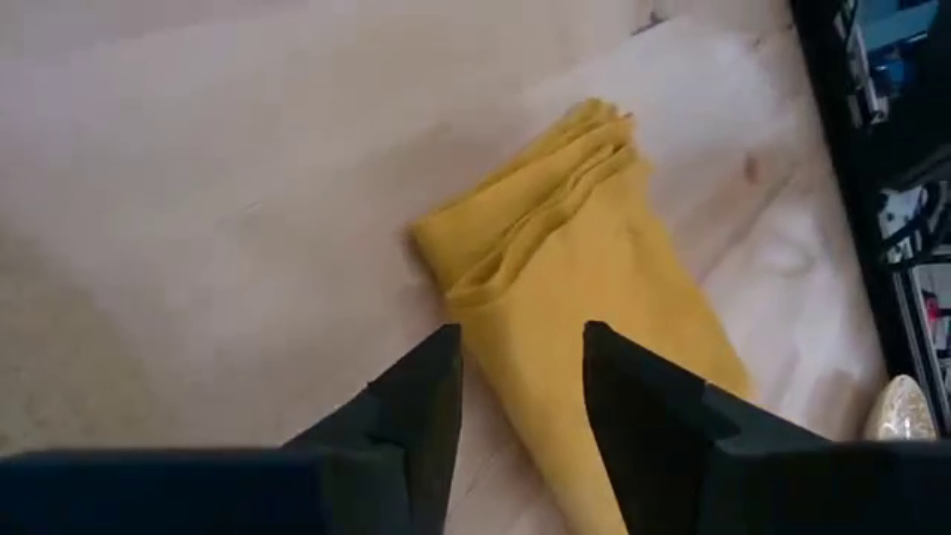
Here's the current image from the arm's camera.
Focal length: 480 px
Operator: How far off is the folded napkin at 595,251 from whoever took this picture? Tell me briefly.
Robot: I'd estimate 16.5 cm.
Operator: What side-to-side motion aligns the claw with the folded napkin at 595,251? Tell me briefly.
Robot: Approximately 3.2 cm to the right.
